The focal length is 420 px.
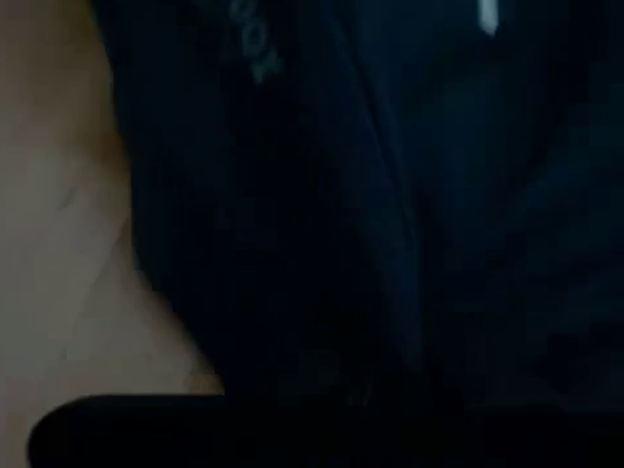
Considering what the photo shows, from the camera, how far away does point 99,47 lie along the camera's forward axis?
0.631 feet

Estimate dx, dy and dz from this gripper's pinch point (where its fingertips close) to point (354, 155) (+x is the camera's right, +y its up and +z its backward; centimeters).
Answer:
(-0.5, 4.4, -2.5)

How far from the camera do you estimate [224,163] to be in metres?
0.151

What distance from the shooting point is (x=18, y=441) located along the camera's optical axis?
13.5cm

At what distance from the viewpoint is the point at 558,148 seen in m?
0.158

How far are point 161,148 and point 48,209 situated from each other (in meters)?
0.049

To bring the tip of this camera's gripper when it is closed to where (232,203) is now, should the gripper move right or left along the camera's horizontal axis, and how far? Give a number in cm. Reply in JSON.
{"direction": "left", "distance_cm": 4.6}

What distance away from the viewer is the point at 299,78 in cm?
13.3

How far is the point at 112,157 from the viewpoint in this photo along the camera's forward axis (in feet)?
0.586

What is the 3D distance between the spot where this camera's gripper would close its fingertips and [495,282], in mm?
82

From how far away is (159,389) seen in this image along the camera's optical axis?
157 millimetres

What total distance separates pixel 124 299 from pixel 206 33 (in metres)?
0.100

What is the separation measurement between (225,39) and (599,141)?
143 millimetres

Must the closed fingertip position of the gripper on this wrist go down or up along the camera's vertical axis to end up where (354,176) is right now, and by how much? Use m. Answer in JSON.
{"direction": "up", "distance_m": 0.038}

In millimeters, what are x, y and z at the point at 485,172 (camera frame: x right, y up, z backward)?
(69, 25, -163)

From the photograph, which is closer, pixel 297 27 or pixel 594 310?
pixel 297 27

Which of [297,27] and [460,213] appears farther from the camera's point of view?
[460,213]

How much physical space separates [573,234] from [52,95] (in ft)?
0.712

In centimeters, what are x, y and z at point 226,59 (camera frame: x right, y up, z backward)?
(-2.8, 5.8, -14.2)

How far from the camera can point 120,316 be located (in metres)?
0.160

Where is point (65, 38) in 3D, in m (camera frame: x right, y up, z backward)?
(-0.105, 0.084, -0.187)

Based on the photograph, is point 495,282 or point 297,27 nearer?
point 297,27

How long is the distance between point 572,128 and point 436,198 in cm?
5.9

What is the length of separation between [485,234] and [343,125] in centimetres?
7.5

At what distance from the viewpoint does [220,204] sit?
15.3cm
